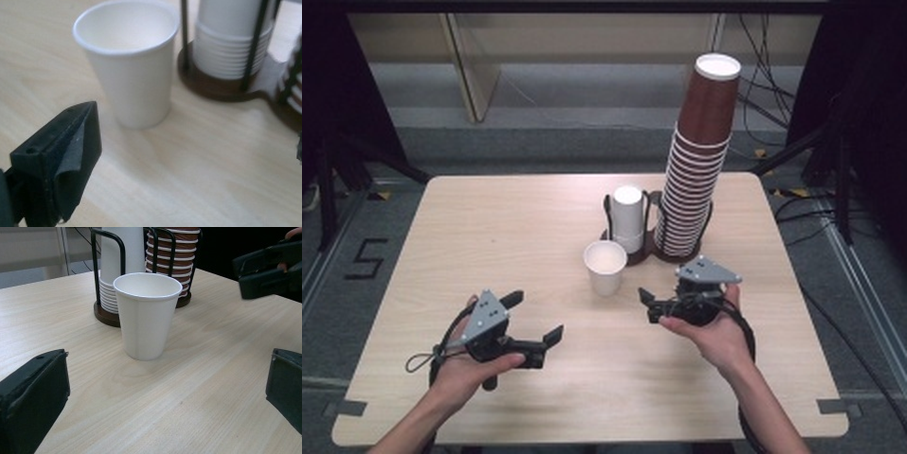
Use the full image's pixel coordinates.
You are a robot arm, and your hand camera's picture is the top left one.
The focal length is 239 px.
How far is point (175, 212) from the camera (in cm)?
16.5
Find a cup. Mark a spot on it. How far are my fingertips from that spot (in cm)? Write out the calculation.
Where the fingertips would meet: pixel (196, 109), depth ≈ 11.2 cm
Cup: pixel (129, 57), depth ≈ 14.6 cm
Ahead = object depth - fingertip depth = 14.6 - 11.2 = 3.4 cm
Right of the fingertips ≈ -3.8 cm
Down from the fingertips ≈ -3.0 cm
Distance = √(ahead² + right² + down²) = √(3.4² + (-3.8)² + (-3.0)²) = 5.9 cm
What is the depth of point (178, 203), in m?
0.169
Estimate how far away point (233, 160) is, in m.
0.191
